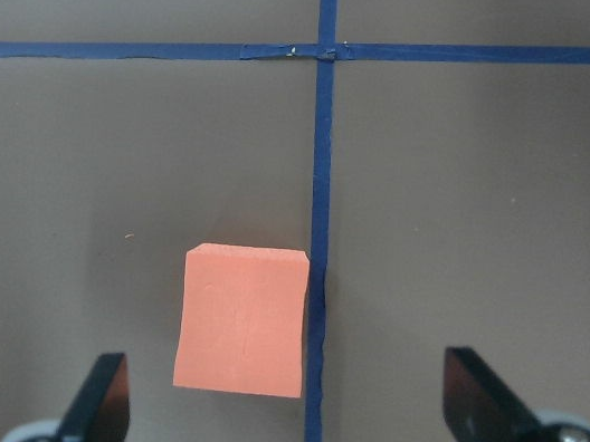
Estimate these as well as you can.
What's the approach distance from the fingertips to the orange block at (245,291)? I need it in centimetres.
8 cm

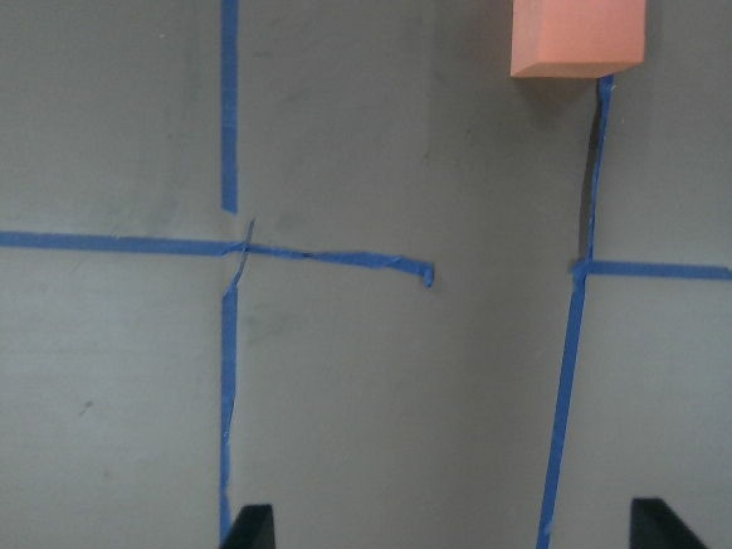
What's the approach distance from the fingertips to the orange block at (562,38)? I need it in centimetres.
17 cm

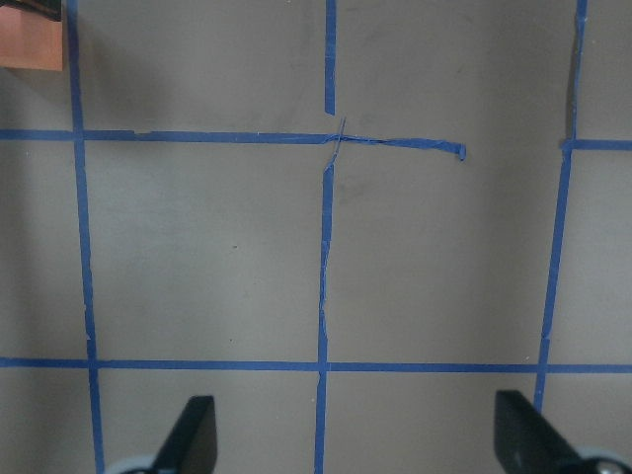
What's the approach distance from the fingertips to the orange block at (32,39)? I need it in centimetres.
26 cm

